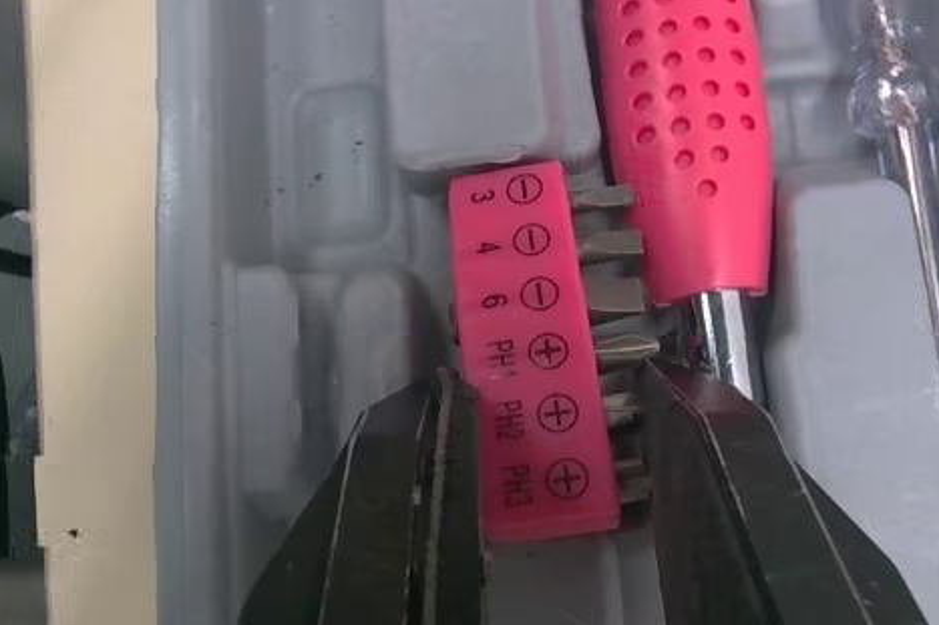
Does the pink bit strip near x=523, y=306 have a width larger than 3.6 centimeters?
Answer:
No.
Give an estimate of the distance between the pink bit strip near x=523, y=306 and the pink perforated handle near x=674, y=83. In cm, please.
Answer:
3.6
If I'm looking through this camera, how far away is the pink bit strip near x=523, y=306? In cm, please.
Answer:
9.7
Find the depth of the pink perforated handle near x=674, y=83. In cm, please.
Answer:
10.3
